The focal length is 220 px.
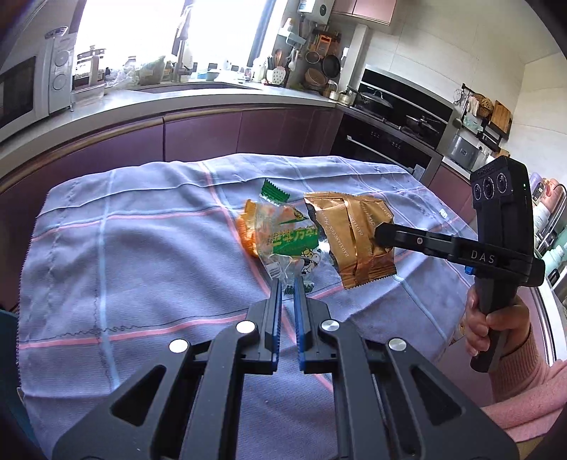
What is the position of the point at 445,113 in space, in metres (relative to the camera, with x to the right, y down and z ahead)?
(1.428, -1.037, 1.361)

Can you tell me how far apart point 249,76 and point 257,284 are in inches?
68.84

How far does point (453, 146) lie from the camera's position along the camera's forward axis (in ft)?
4.182

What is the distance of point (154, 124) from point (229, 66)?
0.994 meters

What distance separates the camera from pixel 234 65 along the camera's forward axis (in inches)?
46.62

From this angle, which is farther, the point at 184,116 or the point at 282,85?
the point at 282,85

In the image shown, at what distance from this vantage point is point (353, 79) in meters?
1.713

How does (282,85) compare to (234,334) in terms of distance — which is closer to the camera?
(234,334)

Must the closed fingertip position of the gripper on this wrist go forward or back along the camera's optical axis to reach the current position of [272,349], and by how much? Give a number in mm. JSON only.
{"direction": "back", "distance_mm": 56}

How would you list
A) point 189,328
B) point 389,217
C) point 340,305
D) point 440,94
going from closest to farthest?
1. point 189,328
2. point 389,217
3. point 340,305
4. point 440,94

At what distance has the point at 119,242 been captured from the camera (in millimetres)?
192

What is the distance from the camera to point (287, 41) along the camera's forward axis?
50.38 inches

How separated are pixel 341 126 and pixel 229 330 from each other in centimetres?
179.7

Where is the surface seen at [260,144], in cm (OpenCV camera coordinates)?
(-12.4, -40.9, 100.2)

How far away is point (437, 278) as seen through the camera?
0.295m

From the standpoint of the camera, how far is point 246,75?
1.381 meters

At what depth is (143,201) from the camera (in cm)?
25.2

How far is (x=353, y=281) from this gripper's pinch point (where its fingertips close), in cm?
8.3

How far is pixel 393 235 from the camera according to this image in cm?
17.8

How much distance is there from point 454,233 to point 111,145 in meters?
0.902

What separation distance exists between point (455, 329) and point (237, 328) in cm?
32.1

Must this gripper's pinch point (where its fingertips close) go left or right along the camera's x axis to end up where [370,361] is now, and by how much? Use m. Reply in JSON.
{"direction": "right", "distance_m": 0.032}

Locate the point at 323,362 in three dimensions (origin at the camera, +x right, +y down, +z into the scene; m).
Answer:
(0.014, 0.049, 0.068)

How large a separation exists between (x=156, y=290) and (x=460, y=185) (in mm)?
1826

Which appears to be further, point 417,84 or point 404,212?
point 417,84

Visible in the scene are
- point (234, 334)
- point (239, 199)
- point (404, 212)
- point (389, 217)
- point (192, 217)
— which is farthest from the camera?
point (404, 212)

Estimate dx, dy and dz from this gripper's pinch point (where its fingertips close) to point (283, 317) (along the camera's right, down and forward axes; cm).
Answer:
(-0.2, 4.9, 6.5)
